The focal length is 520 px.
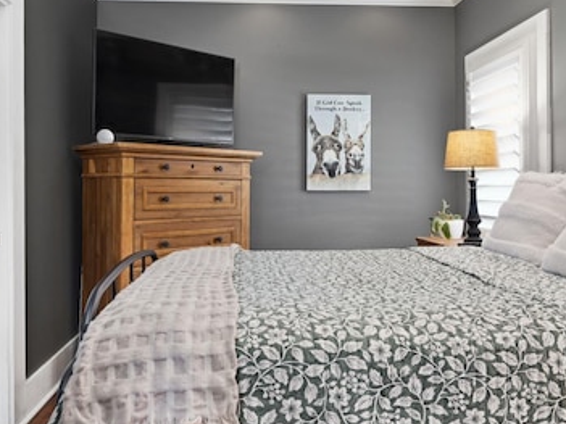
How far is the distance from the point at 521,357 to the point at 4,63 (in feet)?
8.44

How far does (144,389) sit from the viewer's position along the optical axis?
118 cm

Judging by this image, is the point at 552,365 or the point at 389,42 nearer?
the point at 552,365

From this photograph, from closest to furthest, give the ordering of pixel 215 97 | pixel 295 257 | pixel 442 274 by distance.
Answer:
1. pixel 442 274
2. pixel 295 257
3. pixel 215 97

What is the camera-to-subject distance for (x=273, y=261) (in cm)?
231

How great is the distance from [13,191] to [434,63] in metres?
3.40

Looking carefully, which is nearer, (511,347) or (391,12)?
(511,347)

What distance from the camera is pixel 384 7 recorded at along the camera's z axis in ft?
14.3

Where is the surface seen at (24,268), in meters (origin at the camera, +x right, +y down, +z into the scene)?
(-1.36, 0.29, 2.75)

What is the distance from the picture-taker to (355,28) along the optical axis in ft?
14.3

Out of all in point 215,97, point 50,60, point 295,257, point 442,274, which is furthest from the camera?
point 215,97

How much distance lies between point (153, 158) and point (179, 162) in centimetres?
20

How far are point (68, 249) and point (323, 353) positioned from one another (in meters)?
2.74

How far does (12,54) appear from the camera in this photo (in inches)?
102

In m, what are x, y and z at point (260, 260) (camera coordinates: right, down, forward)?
(-0.10, 0.21, 2.34)

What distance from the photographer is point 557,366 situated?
4.17ft

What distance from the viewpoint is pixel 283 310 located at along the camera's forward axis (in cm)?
141

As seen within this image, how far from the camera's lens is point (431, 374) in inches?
49.4

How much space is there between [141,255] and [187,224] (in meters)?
1.40

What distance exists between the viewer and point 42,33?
3044 mm

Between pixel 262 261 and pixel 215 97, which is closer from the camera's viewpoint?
pixel 262 261

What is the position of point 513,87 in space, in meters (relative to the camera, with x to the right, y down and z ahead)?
(1.54, -0.83, 3.44)

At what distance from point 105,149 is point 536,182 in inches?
95.9
